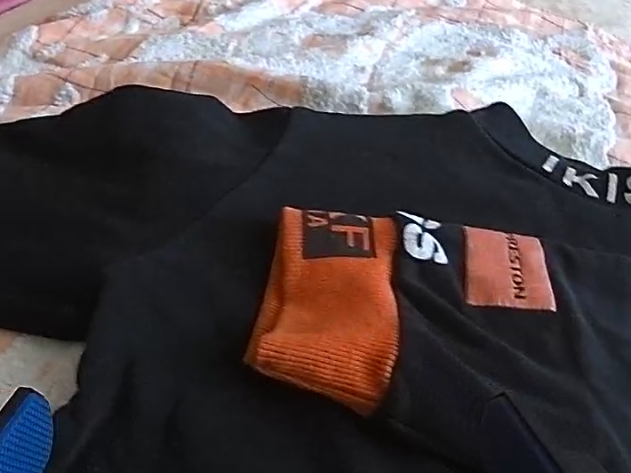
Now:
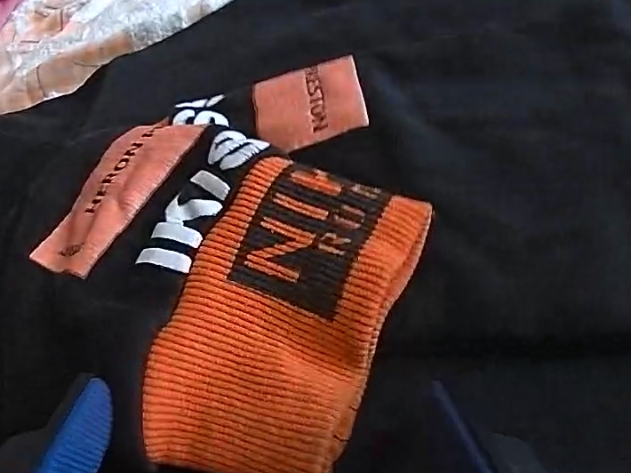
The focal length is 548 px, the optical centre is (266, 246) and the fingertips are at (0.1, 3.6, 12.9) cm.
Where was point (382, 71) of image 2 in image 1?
[560, 264]
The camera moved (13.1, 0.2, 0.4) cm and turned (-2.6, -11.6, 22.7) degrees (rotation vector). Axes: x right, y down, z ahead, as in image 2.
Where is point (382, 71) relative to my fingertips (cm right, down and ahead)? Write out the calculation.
In image 1: (560, 264)
Lens distortion: too large to triangulate
Depth by eye ≈ 19.8 cm
Right of the camera ≈ 4.4 cm
Down from the camera ≈ -6.7 cm
Offset = (right, down, depth) − fingertips = (4.4, -6.7, 19.8) − (0.1, 3.6, 12.9) = (4.3, -10.3, 6.9) cm
Would closing now pinch that exact spot? no
